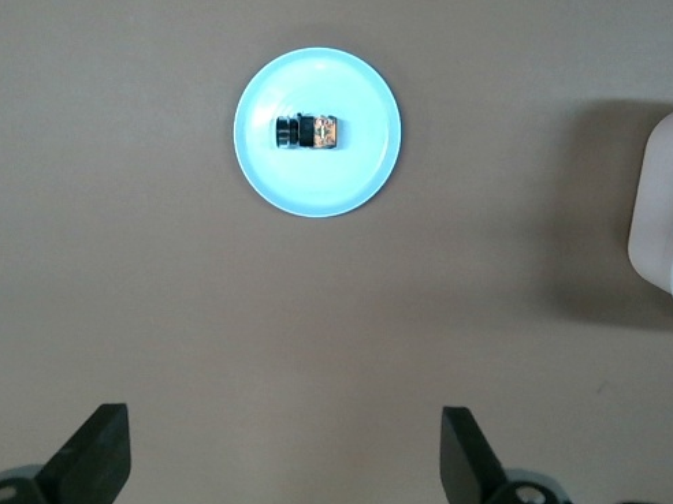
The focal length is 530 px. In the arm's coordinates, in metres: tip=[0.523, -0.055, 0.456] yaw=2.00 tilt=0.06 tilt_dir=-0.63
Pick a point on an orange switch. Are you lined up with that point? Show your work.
Orange switch: pixel (307, 133)
Spot straight below the gripper: (331, 241)
Gap right in the image ~ -0.024 m
Gap up in the image ~ 0.124 m
Image right, in the arm's axes = (cos(yaw), sin(yaw)) = (cos(2.00), sin(2.00)) = (-0.416, 0.909)
Image up, in the arm's axes = (-sin(yaw), cos(yaw)) = (-0.909, -0.416)
Move = gap right * image right + gap up * image up = -0.024 * (-0.416, 0.909) + 0.124 * (-0.909, -0.416) = (-0.103, -0.073) m
Goal = tip + move = (0.523, -0.055) + (-0.103, -0.073) = (0.420, -0.128) m
Length of the move = sqrt((-0.103)**2 + (-0.073)**2) = 0.126 m
Lined up (within 0.02 m)? 0.126 >= 0.02, so no
